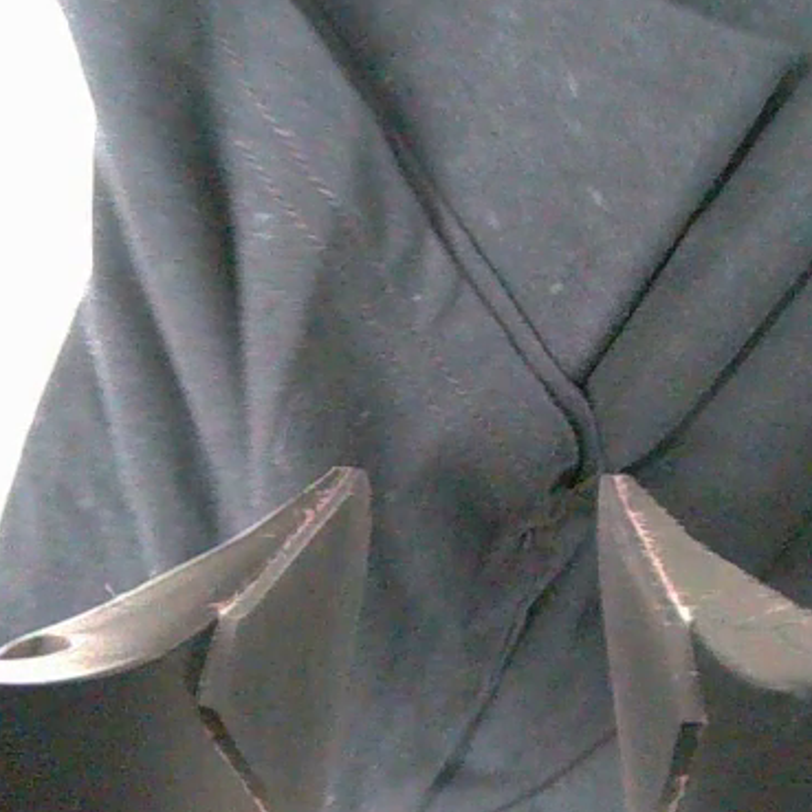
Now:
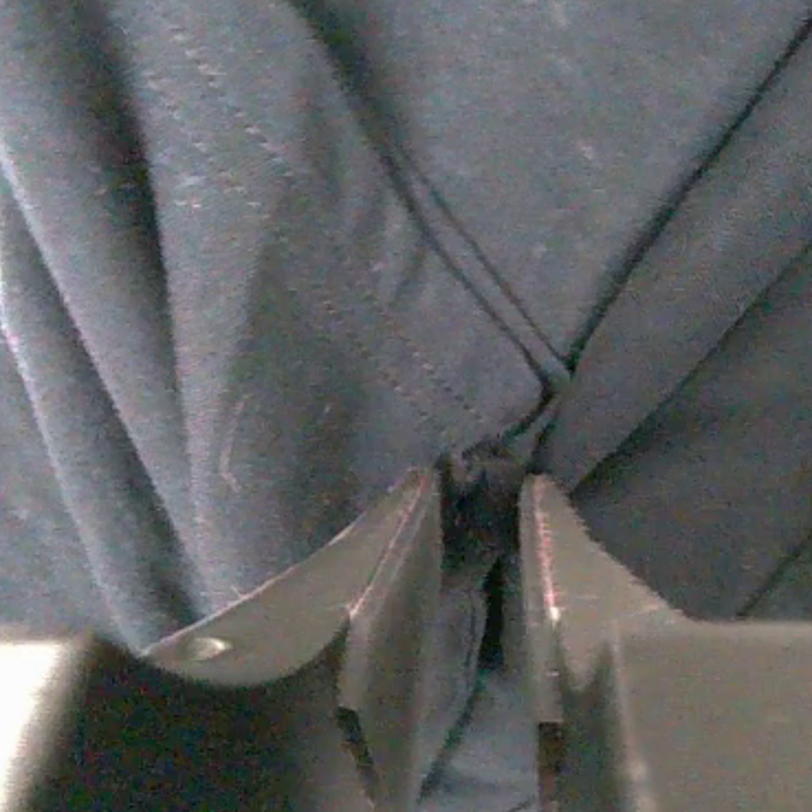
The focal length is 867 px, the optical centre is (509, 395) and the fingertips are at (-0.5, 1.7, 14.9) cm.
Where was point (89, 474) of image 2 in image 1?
[149, 463]
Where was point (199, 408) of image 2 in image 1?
[259, 404]
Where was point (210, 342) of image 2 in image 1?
[272, 348]
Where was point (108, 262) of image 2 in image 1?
[191, 282]
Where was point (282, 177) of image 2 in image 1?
[337, 216]
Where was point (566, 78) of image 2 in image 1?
[578, 137]
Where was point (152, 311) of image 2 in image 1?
[225, 324]
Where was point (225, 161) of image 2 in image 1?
[292, 202]
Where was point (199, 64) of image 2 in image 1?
[276, 127]
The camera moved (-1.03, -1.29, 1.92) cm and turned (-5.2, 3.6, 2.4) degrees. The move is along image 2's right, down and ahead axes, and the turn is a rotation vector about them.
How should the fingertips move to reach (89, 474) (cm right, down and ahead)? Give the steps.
In image 1: (149, 463)
Lens distortion: small
Corrected for the turn = (149, 463) rotated by (5.2, -3.6, -2.4) degrees = (86, 402)
Shift in y = 402 − 474 = -72 px
Pixels from centre = 402 − 395 = 7 px
Depth = (focal length × move down − pixels from centre × move ahead) / shift = (867 × (-1.29) − 7 × 1.92) / (-72) = (-1118.43 − 13.44) / (-72) = -1131.87 / (-72) = 15.7 cm
Right of the camera = (x − centre x) × depth / focal length = (89 − 509) × 15.7 / 867 = -7.6 cm
Down from the camera = (y − centre y) × depth / focal length = (474 − 395) × 15.7 / 867 = 1.4 cm
Offset = (right, down, depth) − fingertips = (-7.6, 1.4, 15.7) − (-0.5, 1.7, 14.9) = (-7.1, -0.3, 0.8) cm
Between the fingers? no
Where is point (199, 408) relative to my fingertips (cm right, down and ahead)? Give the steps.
In image 1: (259, 404)
Lens distortion: small
Corrected for the turn = (259, 404) rotated by (5.2, -3.6, -2.4) degrees = (197, 336)
Shift in y = 336 − 408 = -72 px
Pixels from centre = 336 − 395 = -59 px
Depth = (focal length × move down − pixels from centre × move ahead) / shift = (867 × (-1.29) − (-59) × 1.92) / (-72) = (-1118.43 − (-113.28)) / (-72) = -1005.15 / (-72) = 14.0 cm
Right of the camera = (x − centre x) × depth / focal length = (199 − 509) × 14.0 / 867 = -5.0 cm
Down from the camera = (y − centre y) × depth / focal length = (408 − 395) × 14.0 / 867 = 0.2 cm
Offset = (right, down, depth) − fingertips = (-5.0, 0.2, 14.0) − (-0.5, 1.7, 14.9) = (-4.5, -1.5, -0.9) cm
Between the fingers? maybe
